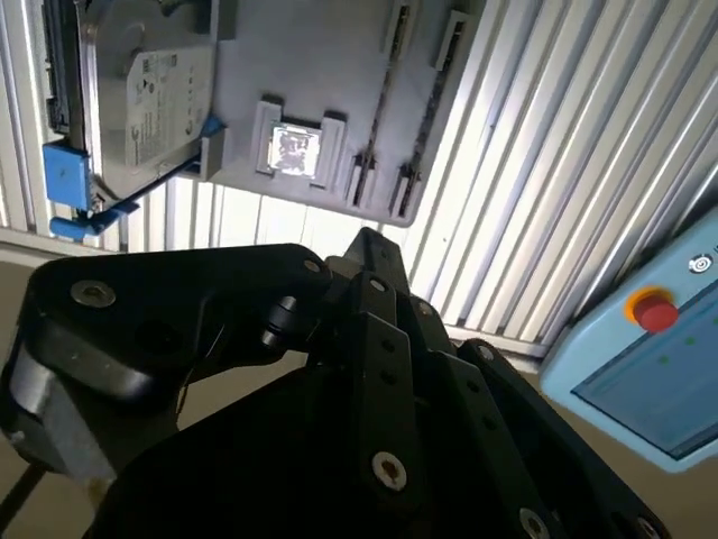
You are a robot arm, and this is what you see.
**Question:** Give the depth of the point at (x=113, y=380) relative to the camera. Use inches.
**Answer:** 2.6 inches

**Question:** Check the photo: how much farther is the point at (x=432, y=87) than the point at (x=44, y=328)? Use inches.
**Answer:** 9.8 inches

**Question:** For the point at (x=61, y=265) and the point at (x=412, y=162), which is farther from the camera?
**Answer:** The point at (x=412, y=162)

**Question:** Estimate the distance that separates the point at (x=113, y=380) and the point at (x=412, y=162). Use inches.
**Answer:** 11.9 inches

